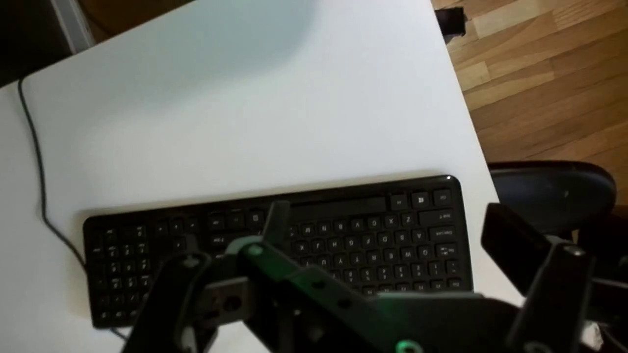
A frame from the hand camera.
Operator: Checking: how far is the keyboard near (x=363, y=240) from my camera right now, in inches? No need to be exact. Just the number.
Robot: 16
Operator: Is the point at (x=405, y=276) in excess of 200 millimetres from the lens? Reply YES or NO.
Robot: YES.
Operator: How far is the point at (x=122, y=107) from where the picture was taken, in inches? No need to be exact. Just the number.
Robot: 17
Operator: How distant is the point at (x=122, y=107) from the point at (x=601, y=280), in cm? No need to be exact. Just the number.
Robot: 47
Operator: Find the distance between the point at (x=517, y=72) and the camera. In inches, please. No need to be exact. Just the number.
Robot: 42
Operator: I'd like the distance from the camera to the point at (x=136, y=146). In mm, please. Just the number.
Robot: 442
